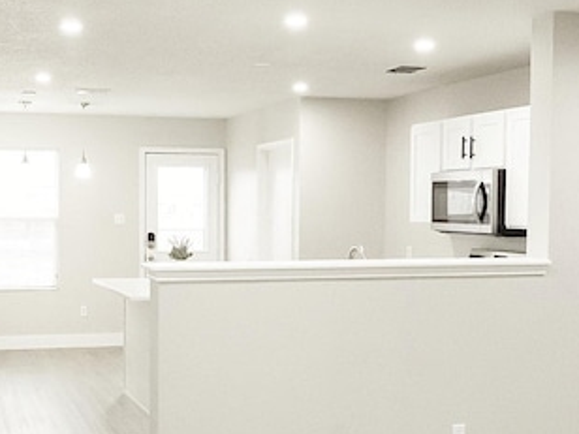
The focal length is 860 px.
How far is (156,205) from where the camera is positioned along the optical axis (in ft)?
30.3

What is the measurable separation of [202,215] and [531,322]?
542 centimetres

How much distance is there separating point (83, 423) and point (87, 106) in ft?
11.2

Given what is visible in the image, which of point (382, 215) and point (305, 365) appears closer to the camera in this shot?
point (305, 365)

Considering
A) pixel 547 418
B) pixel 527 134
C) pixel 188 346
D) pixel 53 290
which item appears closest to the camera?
pixel 188 346

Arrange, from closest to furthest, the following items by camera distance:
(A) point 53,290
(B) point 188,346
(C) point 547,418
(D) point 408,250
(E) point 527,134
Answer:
(B) point 188,346 → (C) point 547,418 → (E) point 527,134 → (D) point 408,250 → (A) point 53,290

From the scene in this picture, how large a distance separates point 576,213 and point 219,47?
2.20 m

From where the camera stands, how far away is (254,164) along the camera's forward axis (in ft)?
28.2

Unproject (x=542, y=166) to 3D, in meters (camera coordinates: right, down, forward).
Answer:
(1.24, -0.25, 4.52)

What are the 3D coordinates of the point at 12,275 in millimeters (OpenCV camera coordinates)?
(-2883, 606, 8697)

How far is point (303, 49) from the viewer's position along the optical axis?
532cm

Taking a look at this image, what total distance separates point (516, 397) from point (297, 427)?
3.79 feet

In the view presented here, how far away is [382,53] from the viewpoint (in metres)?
5.52

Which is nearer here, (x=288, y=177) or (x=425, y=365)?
(x=425, y=365)

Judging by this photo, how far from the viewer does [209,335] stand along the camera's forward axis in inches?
152

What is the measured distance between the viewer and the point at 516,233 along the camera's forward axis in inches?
219

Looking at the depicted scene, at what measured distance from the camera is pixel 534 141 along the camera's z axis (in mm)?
4583

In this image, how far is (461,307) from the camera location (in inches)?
171

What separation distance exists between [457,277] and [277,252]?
4092mm

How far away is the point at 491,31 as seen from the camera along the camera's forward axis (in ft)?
16.1

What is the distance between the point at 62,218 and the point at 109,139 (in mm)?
972

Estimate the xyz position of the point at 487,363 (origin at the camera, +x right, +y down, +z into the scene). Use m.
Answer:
(0.96, 0.72, 4.40)
